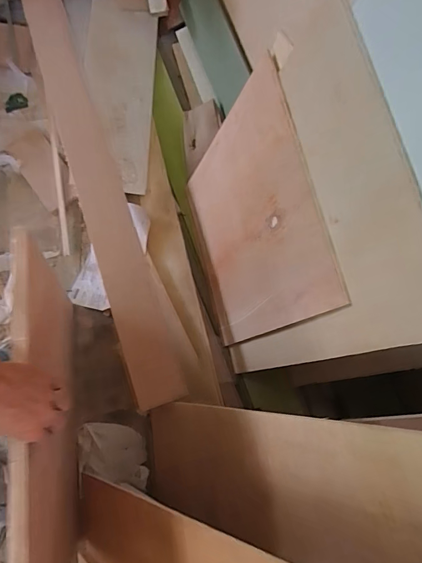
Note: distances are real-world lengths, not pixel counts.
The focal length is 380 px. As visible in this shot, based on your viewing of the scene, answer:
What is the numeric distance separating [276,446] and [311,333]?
206 millimetres

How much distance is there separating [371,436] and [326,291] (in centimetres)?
24.6

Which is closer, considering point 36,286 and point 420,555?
point 420,555

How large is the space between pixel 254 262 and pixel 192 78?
0.750 meters

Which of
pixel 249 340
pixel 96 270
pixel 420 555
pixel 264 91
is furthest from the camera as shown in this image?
pixel 96 270

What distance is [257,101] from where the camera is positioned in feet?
2.237

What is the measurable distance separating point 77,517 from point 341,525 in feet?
2.203

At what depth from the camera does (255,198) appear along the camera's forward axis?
0.751 metres

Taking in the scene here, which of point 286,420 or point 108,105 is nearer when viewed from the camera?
point 286,420

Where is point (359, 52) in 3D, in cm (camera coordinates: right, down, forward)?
(17.6, -27.1, 45.5)

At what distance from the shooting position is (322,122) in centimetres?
54.7

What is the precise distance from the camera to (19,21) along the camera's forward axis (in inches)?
45.46

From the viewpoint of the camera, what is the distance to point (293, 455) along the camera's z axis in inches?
19.35

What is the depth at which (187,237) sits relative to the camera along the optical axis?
1.058 m

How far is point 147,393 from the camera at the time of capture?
0.810 metres

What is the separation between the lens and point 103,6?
110.9cm

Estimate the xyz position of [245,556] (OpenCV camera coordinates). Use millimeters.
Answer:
(34, 270, 378)

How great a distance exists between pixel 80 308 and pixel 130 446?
1.194 feet

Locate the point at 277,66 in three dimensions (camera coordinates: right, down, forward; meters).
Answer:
(0.105, -0.340, 0.609)

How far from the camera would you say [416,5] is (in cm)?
47.1

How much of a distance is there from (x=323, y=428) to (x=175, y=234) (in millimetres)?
657

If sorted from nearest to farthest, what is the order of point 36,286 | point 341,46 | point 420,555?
point 420,555
point 341,46
point 36,286

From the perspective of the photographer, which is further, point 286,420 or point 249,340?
point 249,340
